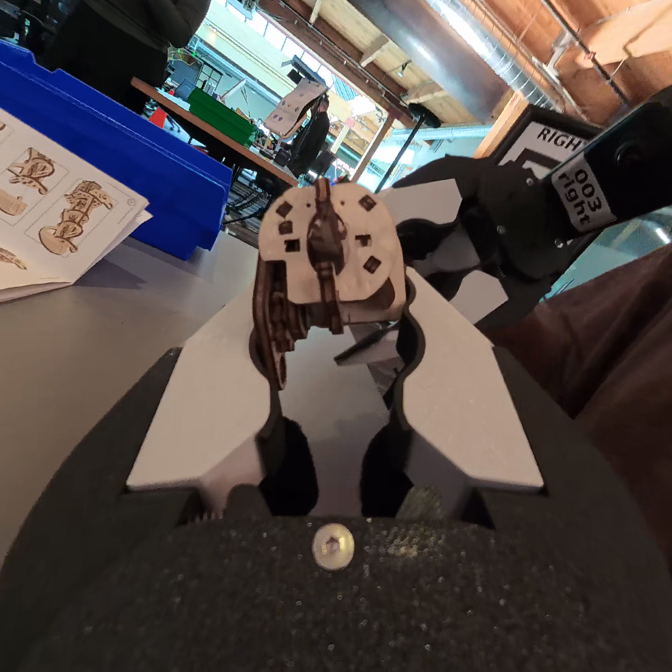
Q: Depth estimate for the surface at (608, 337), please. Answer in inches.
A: Roughly 12.8 in.
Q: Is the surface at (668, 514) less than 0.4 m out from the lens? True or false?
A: True.
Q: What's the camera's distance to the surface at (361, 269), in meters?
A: Roughly 0.097 m.
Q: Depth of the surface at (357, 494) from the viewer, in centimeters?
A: Roughly 25.3 cm.
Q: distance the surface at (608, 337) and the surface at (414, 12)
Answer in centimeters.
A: Roughly 446.5 cm.
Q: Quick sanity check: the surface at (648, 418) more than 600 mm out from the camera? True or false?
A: False.
